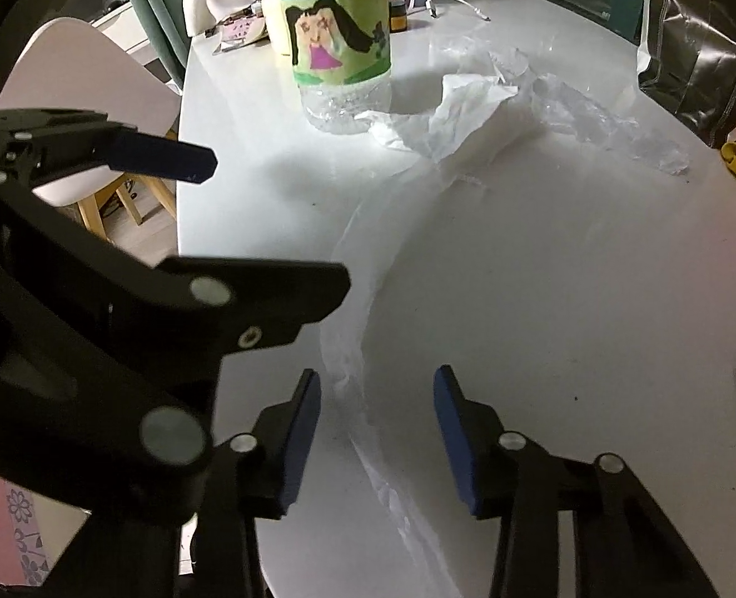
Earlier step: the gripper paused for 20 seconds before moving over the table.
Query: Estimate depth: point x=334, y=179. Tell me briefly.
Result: Approximately 18.7 cm.
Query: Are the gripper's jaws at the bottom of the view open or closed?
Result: Open
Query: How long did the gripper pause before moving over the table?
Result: It paused for 20 seconds.
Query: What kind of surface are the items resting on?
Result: A glossy white tabletop
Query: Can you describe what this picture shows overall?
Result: Black gripper fingers reach into view over a white table with a long, crumpled strip of thin white material lying across it. Behind the strip are a clear container with a colourful cartoon wrapper and a dark, shiny bag. A pale chair with wooden legs stands on the left.
